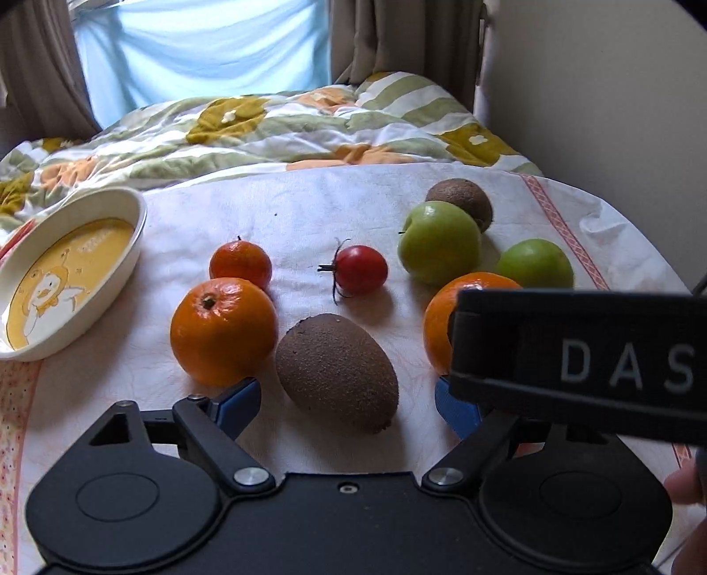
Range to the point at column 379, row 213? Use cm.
26.8 cm
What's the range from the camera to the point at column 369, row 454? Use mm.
149 mm
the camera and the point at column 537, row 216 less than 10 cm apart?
no
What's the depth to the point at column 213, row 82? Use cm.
111.4 cm
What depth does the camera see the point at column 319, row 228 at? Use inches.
10.0 in
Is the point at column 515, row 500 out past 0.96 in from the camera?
yes
